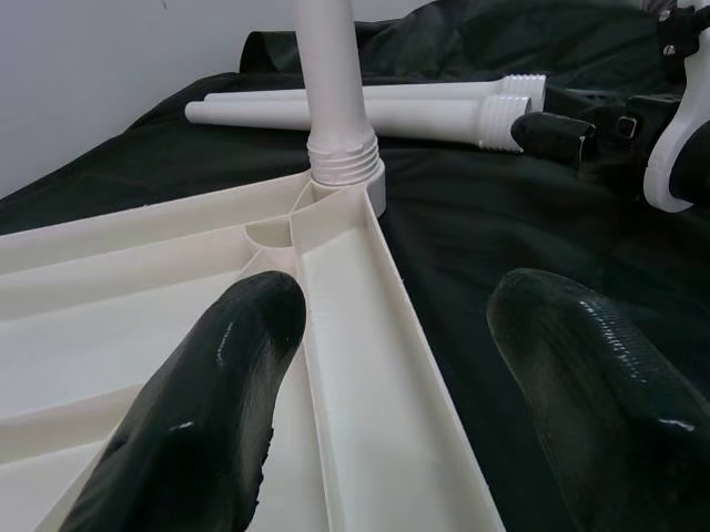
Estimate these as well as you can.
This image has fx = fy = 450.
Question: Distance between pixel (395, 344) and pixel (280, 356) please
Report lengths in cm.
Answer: About 15.4 centimeters, straight-line.

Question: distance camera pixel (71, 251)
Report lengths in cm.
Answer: It's about 29.2 centimeters away.

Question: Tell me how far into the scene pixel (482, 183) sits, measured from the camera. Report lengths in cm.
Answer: The camera is 36.0 centimeters from pixel (482, 183).

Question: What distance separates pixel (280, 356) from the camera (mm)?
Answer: About 87 millimeters from the camera.

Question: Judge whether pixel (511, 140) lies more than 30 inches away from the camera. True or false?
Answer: False.

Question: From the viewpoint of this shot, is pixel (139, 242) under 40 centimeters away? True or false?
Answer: True.

